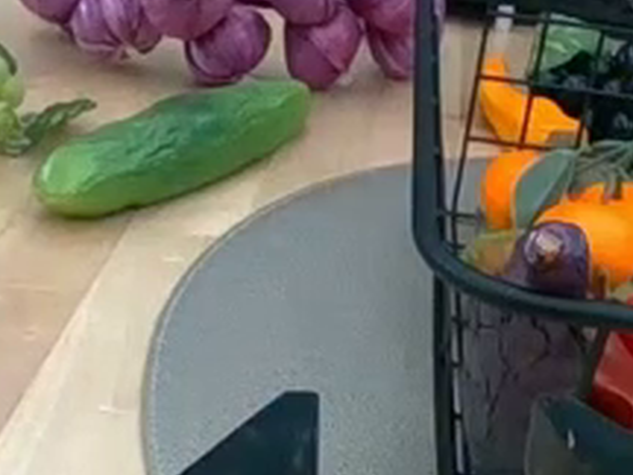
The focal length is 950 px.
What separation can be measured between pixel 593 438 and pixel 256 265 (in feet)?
1.06

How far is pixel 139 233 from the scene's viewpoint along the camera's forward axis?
0.43 metres

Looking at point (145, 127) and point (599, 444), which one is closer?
point (599, 444)

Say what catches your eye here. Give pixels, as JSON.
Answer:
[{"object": "basket", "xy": [564, 362]}]

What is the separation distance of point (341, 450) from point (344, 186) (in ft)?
0.62

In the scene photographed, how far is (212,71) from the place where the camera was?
0.54 m

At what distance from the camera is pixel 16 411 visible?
0.32 meters

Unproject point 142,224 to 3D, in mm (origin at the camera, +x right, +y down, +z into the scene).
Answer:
(-78, -6, 431)

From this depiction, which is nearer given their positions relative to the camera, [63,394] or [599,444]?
[599,444]

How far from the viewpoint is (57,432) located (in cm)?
31.3

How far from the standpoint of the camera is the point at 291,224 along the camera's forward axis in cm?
43.6

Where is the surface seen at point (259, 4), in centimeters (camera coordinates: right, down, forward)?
(-3.2, -13.3, 54.9)

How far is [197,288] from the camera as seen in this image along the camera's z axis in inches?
15.40

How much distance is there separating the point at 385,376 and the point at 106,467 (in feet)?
0.35

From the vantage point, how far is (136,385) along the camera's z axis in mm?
336

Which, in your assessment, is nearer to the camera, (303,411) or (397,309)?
(303,411)

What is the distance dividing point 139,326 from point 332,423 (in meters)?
0.09

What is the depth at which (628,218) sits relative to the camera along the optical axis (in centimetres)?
38.4
